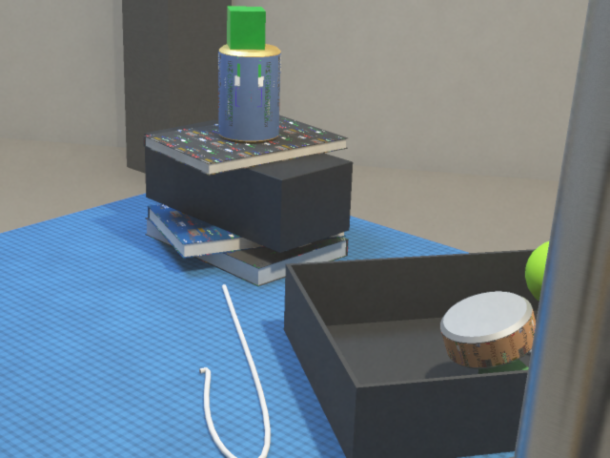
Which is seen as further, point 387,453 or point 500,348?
point 500,348

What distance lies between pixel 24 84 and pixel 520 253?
348.5 centimetres

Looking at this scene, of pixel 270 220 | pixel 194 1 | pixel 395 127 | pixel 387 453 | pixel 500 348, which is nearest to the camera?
pixel 387 453

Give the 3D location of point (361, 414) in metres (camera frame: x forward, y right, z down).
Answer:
(0.788, 0.045, 0.148)

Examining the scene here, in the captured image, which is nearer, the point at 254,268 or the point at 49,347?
the point at 49,347

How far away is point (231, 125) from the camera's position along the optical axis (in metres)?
1.182

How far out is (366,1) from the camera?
3.847 metres

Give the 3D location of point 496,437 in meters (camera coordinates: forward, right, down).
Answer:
(0.827, 0.160, 0.174)

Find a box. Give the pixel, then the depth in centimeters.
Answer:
(258, 196), 113.8 centimeters

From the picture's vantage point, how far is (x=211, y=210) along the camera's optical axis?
1.208 m

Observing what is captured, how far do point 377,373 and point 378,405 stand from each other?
16.3 centimetres

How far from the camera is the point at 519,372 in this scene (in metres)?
0.811

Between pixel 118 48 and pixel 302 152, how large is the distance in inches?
119.99

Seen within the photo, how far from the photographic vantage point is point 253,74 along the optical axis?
1156 millimetres

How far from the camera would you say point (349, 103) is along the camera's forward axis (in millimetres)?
3994

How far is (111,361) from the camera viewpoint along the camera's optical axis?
0.963m

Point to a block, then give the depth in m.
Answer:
(246, 28), 1.156 m

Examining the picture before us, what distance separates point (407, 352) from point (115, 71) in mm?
3326

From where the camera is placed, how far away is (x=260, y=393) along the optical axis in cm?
90.5
